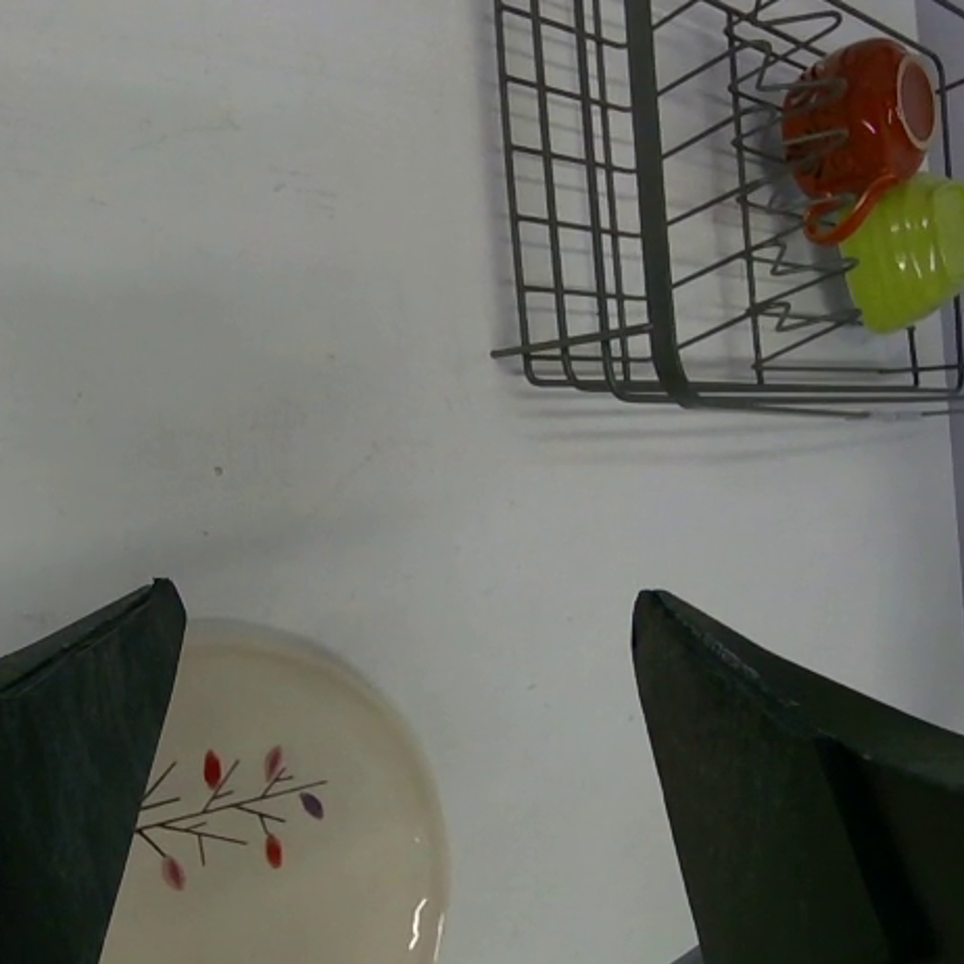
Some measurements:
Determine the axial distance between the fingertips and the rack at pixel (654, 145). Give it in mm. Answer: Roughly 186 millimeters.
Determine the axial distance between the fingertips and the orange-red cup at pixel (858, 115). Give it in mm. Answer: Roughly 360 millimeters.
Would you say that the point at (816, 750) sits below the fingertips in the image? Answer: Yes.
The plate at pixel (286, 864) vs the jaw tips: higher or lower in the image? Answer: Lower.
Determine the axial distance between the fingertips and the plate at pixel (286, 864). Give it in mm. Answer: Roughly 6 millimeters.
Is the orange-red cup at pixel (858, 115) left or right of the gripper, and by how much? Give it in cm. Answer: 22.9 centimeters right.
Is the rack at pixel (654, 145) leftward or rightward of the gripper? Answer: Right.
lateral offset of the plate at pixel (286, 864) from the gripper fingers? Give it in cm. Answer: 4.8 centimeters left.
